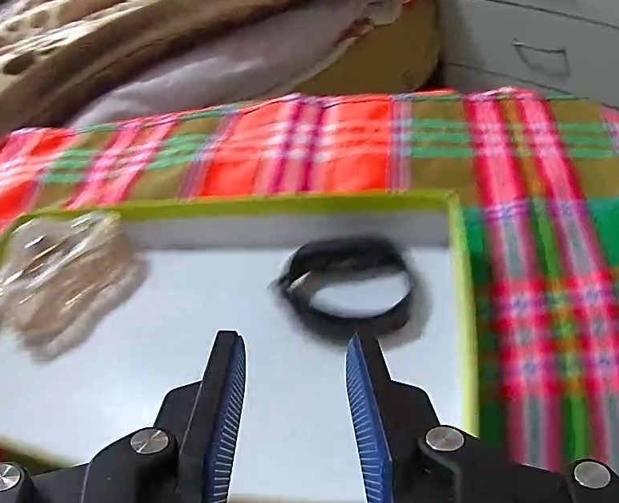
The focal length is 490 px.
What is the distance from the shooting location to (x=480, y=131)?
317 millimetres

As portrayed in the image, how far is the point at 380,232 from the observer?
0.26 metres

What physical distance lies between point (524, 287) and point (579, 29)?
25.86 inches

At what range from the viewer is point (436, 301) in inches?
9.14

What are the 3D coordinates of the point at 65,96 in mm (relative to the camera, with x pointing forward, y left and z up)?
(532, 301, 190)

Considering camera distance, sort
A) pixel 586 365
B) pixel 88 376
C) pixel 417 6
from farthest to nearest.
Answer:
pixel 417 6 > pixel 88 376 > pixel 586 365

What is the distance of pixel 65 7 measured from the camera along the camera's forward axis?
3.002 ft

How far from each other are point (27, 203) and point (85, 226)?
0.13 metres

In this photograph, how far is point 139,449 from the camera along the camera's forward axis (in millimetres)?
73

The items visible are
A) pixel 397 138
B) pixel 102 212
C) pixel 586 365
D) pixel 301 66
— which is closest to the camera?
pixel 586 365

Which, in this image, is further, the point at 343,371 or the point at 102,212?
the point at 102,212

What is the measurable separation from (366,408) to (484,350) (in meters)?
0.14

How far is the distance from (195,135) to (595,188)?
288mm

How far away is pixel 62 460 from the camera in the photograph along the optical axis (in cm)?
17.1

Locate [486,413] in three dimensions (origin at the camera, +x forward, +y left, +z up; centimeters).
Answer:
(18.9, -7.4, -6.8)

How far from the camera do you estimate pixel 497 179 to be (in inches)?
11.08

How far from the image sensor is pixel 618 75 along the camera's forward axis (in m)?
0.66

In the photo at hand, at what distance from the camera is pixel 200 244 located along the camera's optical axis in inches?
11.18

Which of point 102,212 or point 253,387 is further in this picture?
point 102,212

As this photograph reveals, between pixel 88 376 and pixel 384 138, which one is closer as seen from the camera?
pixel 88 376

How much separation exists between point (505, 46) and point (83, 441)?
85.1 cm

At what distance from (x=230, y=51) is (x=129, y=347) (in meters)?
0.47

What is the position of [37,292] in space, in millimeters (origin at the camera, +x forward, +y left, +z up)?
(244, 151, -24)
